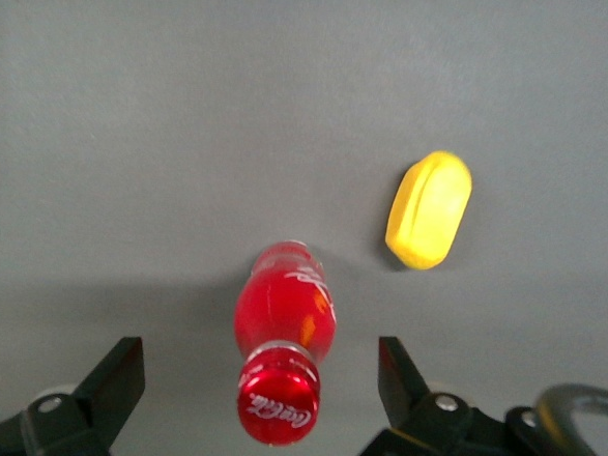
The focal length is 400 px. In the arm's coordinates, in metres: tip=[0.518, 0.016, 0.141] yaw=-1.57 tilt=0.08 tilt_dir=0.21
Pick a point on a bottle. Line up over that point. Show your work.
Bottle: pixel (284, 311)
Spot straight below the gripper: (256, 345)
Error right in the image ~ 0.010 m
Error up in the image ~ 0.006 m
Image right, in the arm's axes = (cos(yaw), sin(yaw)) = (cos(-1.57), sin(-1.57)) = (0.001, -1.000)
Image up, in the arm's axes = (-sin(yaw), cos(yaw)) = (1.000, 0.001)
Move = error right * image right + error up * image up = 0.010 * (0.001, -1.000) + 0.006 * (1.000, 0.001) = (0.006, -0.010) m
New position = tip + move = (0.518, 0.016) + (0.006, -0.010) = (0.524, 0.006) m
Length of the move = sqrt(0.006**2 + (-0.010)**2) = 0.012 m
Lined up before the move (within 0.02 m)? 0.012 < 0.02, so yes
